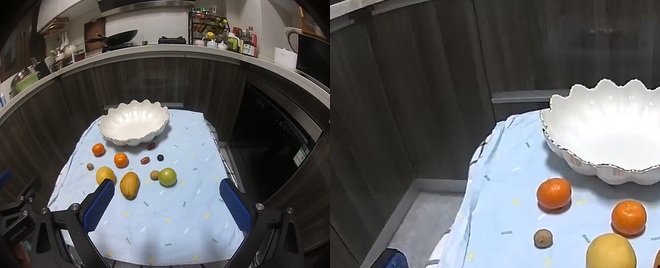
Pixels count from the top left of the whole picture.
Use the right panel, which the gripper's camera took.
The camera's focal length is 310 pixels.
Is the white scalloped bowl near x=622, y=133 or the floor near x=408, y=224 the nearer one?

the white scalloped bowl

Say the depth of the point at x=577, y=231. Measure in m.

0.373 meters

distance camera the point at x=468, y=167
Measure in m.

1.122 meters

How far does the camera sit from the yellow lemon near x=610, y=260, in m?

0.275 meters

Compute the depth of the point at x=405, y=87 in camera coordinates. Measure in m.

1.003 meters

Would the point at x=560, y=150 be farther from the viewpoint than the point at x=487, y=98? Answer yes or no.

no

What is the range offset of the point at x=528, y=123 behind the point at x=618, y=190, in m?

0.206 meters

